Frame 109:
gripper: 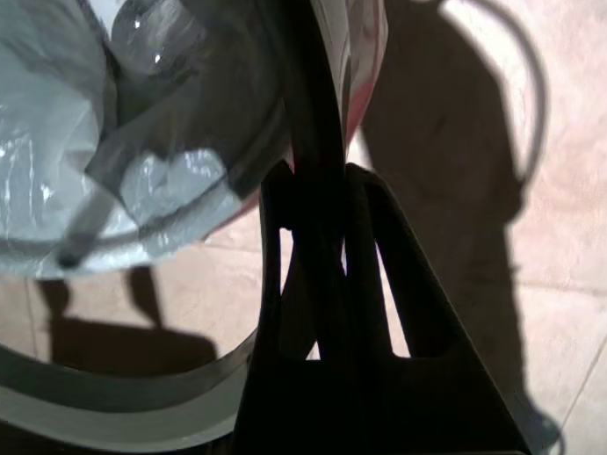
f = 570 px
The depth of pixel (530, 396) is 65.0 centimetres.
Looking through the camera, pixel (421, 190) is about 52.0 centimetres away.
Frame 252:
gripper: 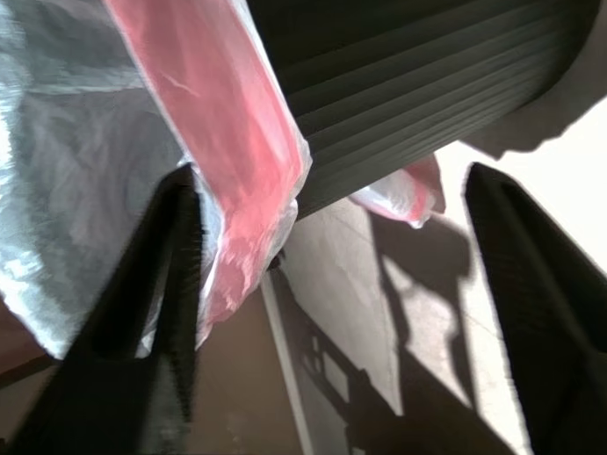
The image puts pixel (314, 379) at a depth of 100.6 centimetres.
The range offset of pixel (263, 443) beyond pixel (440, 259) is 70.7 centimetres.
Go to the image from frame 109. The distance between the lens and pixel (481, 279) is 56.9 centimetres.
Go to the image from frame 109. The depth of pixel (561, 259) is 55.4 centimetres.
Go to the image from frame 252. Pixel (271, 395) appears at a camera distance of 115.1 centimetres.
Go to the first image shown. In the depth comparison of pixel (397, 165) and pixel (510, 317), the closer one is pixel (397, 165).
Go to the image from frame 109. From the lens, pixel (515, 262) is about 55.8 centimetres away.
